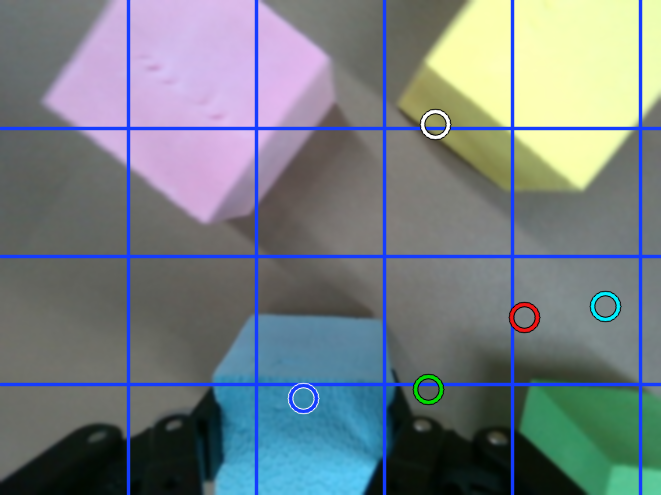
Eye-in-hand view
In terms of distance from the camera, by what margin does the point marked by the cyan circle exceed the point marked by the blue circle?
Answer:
About 5.3 centimeters.
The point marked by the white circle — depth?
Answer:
About 16.0 centimeters.
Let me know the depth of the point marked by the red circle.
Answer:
About 18.6 centimeters.
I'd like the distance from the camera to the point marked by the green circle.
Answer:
About 19.2 centimeters.
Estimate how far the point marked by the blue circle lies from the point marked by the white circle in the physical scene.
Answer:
About 11.5 centimeters.
